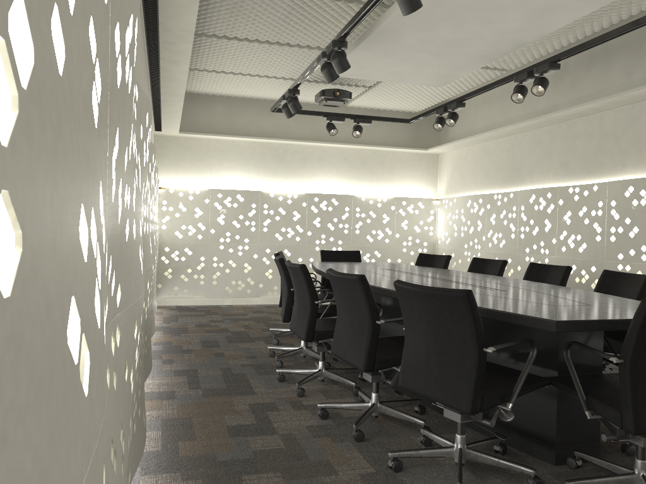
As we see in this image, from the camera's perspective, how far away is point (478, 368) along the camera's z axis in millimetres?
1981

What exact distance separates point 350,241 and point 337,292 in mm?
4381

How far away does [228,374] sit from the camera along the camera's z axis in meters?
3.62

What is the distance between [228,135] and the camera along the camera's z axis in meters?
6.59

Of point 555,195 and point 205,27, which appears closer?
point 205,27

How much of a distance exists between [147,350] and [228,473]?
1155 millimetres

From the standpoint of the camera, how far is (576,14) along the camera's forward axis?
3.03 m

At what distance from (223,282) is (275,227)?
0.92m

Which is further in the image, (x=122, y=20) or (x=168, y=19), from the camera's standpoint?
(x=168, y=19)

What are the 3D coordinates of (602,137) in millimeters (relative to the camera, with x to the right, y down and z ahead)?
(2374, -893, 4757)

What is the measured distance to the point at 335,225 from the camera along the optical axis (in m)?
7.09

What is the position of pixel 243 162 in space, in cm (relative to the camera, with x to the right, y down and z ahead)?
(-98, -97, 689)

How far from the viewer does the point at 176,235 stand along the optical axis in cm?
654

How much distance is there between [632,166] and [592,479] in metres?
3.21

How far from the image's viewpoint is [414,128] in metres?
7.49

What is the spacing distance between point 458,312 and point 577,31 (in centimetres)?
322

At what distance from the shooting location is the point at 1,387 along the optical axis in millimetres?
257

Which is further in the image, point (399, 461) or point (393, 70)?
point (393, 70)

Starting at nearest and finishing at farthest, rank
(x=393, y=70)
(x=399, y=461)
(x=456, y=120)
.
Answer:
(x=399, y=461) < (x=393, y=70) < (x=456, y=120)

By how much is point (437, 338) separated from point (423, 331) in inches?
3.0

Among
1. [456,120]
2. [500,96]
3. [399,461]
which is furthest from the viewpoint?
[500,96]

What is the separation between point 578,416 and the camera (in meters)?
2.34

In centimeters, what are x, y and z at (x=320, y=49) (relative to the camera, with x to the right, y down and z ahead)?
(-2, -165, 479)
